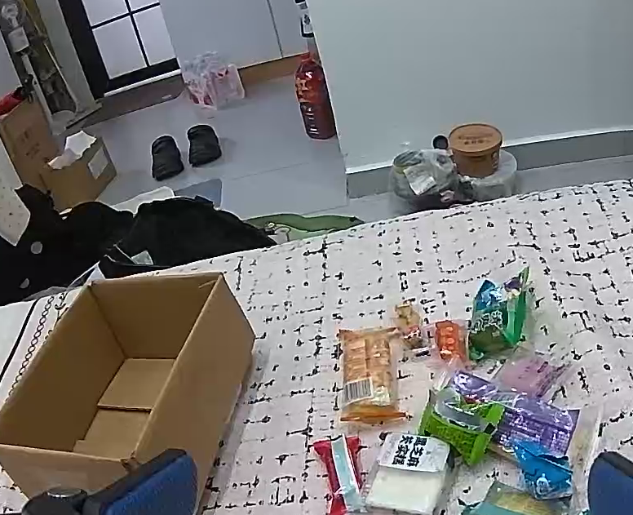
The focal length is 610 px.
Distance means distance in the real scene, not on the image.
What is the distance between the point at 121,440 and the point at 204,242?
0.888m

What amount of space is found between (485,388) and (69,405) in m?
0.369

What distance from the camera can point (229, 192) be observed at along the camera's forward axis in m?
1.925

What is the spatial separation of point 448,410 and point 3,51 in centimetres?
312.4

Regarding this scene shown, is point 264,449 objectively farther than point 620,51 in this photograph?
No

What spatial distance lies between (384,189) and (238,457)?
1272 mm

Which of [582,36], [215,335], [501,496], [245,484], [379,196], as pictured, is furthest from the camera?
[379,196]

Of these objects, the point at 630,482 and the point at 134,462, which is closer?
the point at 630,482

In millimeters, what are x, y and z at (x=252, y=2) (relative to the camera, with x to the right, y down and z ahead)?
(-306, -1138, 2552)

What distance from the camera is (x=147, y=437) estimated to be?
15.37 inches

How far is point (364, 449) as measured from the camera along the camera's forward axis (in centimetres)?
44.9

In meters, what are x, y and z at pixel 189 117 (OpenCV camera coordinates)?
(-0.568, -0.623, 2.624)

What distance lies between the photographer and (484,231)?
60.5 cm

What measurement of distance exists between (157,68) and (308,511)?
324.2 cm

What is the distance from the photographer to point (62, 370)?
20.49 inches

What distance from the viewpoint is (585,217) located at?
0.580 meters

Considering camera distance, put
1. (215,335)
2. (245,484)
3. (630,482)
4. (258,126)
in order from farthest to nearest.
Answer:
(258,126) > (215,335) > (245,484) > (630,482)

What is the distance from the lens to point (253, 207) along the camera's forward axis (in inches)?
71.36

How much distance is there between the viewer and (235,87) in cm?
257.3

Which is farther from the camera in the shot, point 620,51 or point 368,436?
point 620,51

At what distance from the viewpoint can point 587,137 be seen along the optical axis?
5.064 ft

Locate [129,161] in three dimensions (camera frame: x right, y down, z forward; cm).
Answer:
(-77.2, -40.0, 240.9)

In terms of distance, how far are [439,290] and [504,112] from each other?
1150mm
